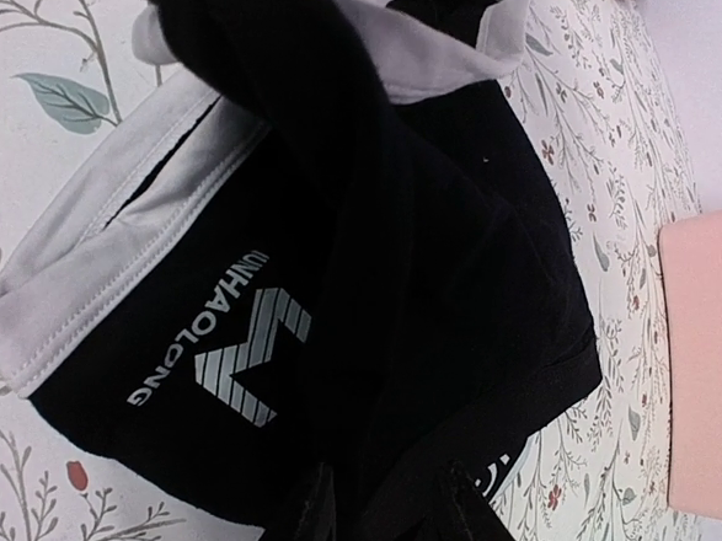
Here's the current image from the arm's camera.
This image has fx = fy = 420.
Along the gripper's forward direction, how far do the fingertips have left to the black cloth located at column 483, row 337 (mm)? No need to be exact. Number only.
52

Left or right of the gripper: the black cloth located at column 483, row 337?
right

